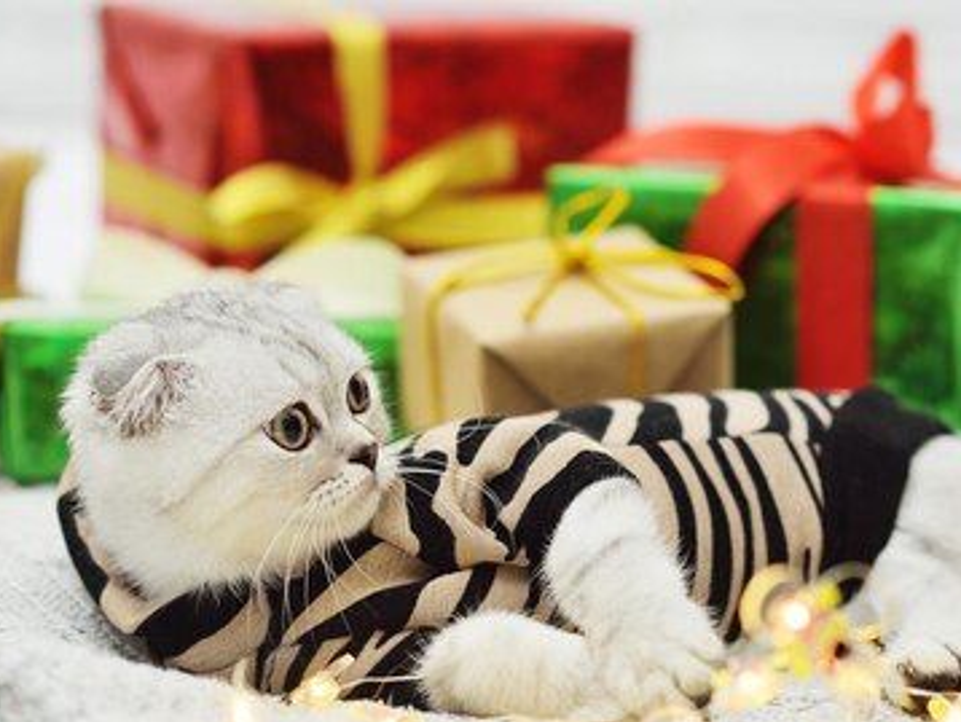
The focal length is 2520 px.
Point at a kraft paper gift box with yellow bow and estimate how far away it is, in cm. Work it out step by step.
Pixel: (562, 323)
Opposite edges: (401, 342), (739, 296)
Size in the image = sqrt((739 - 401)**2 + (342 - 296)**2) = 341 px
True size ~ 13.2 cm
Distance from the camera = focal length * true size / size in the image = 2520 * 13.2 / 341 = 97.5 cm
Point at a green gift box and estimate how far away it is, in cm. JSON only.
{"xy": [905, 288], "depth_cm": 100.5}
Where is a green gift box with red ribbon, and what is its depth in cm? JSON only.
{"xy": [854, 253], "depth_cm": 100.6}
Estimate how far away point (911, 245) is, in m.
1.00
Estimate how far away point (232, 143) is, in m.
1.09
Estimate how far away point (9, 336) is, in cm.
101.1
